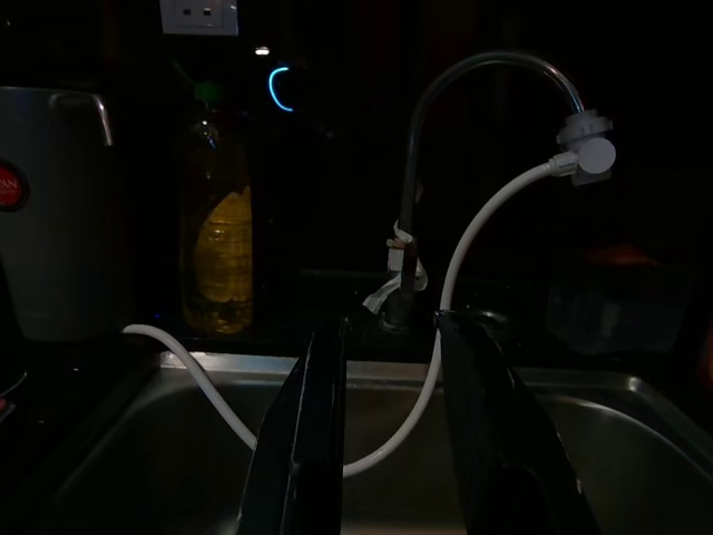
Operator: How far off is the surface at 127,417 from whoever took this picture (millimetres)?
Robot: About 389 millimetres.
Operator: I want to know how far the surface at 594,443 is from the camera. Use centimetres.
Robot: About 44.3 centimetres.
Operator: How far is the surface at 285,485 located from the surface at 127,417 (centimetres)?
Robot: About 39.1 centimetres.
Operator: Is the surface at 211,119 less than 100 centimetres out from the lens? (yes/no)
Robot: Yes.
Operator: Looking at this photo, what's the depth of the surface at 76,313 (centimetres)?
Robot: About 42.7 centimetres.
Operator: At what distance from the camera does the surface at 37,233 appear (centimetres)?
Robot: About 39.9 centimetres.
